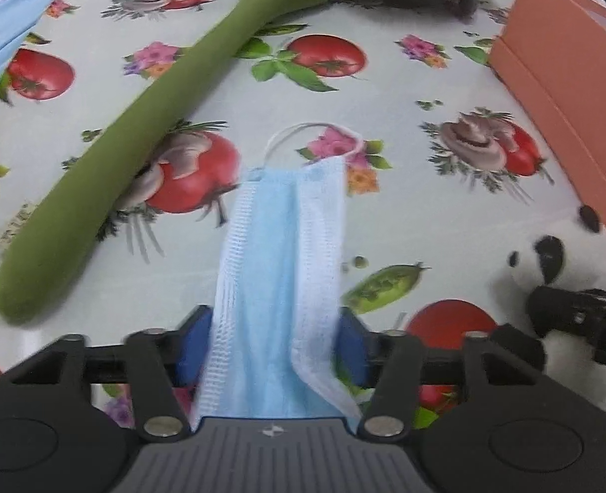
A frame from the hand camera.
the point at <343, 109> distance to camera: 0.26 m
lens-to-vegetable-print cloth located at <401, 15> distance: 0.35 m
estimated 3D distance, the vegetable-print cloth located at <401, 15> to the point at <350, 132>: 0.23 m
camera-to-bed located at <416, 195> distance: 0.22 m
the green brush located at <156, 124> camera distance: 0.20 m
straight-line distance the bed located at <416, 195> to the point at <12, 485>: 0.23 m
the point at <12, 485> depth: 0.03 m
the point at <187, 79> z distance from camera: 0.22 m
